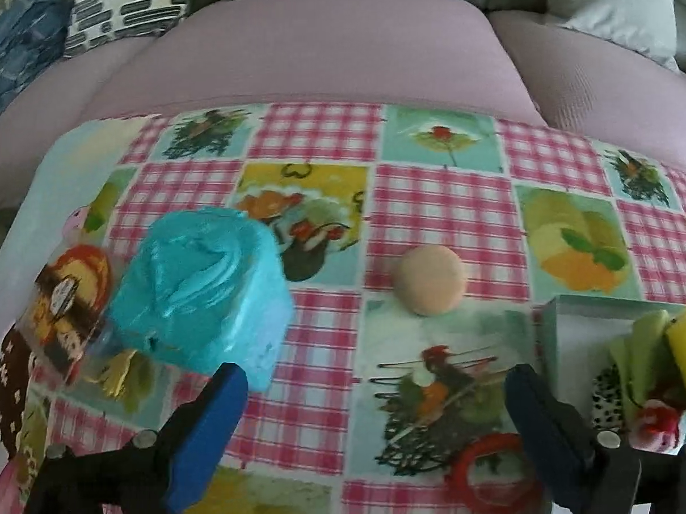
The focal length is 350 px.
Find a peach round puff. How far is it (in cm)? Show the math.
Pixel: (430, 281)
Edges: (394, 294), (466, 266)
Size in the image = √((466 − 394)² + (294 − 266)²) = 77 px
True size ≈ 5.3 cm
Depth = focal length × true size ÷ size in the image = 350 × 5.3 ÷ 77 = 24.1 cm
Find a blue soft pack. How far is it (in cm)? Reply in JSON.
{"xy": [205, 297], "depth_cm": 14.0}
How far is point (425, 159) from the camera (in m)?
0.298
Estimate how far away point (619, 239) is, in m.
0.263
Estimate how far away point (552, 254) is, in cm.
25.4
